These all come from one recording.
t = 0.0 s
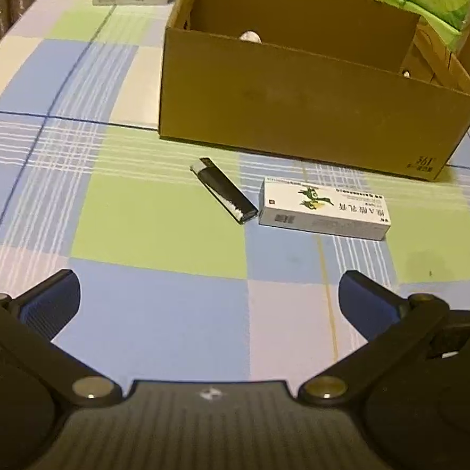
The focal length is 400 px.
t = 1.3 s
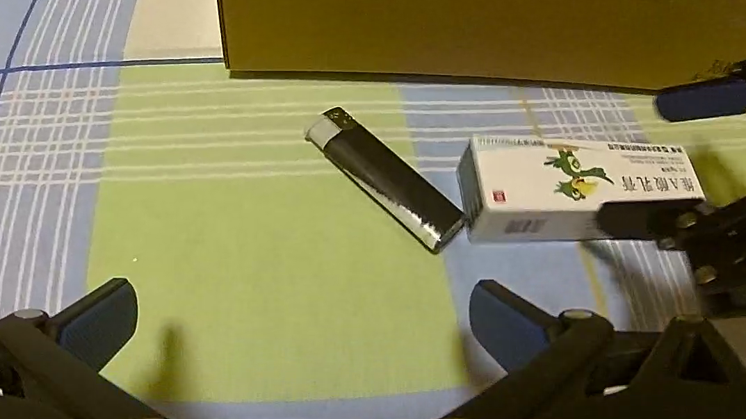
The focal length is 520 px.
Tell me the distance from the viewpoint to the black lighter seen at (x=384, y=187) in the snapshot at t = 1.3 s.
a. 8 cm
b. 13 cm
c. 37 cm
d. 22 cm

d. 22 cm

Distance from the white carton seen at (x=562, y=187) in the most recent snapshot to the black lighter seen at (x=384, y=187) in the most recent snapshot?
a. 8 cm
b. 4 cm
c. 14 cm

a. 8 cm

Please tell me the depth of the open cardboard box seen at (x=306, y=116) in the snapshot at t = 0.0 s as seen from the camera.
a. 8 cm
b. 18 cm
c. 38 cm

c. 38 cm

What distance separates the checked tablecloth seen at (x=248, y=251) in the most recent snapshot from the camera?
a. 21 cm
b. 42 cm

a. 21 cm

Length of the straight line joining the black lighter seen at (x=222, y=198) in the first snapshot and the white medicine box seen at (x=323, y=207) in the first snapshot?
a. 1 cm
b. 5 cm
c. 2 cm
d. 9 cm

d. 9 cm

